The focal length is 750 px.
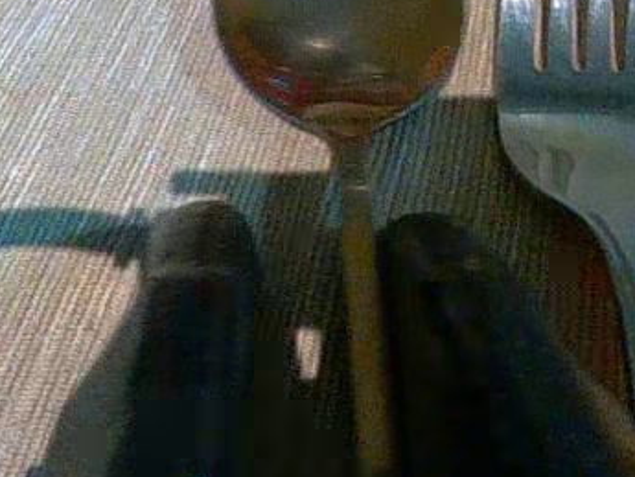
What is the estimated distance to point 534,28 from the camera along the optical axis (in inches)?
4.81

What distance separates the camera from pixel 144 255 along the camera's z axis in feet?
0.341

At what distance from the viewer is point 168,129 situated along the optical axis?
117mm

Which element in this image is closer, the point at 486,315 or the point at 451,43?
the point at 486,315

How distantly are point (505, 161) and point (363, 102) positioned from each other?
2.4cm

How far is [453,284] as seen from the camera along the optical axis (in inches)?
3.38

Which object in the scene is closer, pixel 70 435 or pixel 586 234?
pixel 70 435

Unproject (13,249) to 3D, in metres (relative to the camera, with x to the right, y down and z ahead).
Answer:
(-0.044, 0.002, 0.105)

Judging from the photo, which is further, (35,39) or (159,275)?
(35,39)

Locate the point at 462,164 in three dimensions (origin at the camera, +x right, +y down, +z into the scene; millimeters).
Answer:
(22, -11, 115)

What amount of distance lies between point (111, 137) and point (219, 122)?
1.7cm

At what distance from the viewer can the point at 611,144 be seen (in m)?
0.113

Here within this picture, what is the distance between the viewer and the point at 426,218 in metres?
0.108

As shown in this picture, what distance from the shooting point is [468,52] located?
12.5 cm

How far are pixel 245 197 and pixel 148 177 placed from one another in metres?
0.015

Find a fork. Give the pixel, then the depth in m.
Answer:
(591,85), 0.118 m

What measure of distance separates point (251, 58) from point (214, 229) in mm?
36

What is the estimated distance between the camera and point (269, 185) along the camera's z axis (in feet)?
0.374
